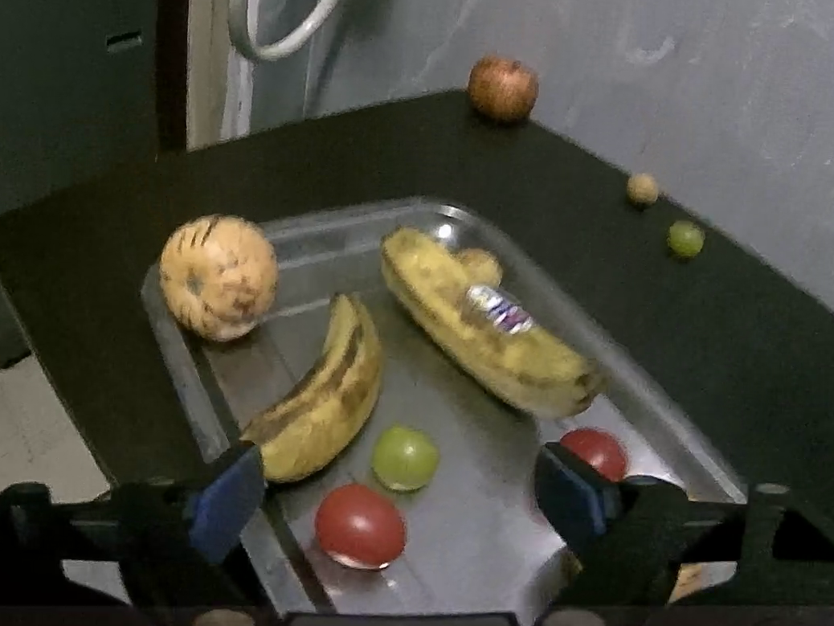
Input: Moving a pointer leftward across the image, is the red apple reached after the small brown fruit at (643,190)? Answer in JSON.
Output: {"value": "yes"}
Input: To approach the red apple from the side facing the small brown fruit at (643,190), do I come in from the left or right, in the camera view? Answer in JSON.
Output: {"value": "right"}
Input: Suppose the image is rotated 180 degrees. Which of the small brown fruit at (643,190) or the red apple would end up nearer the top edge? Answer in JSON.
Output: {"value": "the small brown fruit"}
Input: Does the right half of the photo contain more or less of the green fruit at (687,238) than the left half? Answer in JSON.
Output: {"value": "more"}
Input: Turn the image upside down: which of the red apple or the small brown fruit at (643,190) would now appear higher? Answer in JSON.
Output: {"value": "the small brown fruit"}
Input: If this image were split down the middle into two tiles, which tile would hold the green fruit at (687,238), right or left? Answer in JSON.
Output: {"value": "right"}
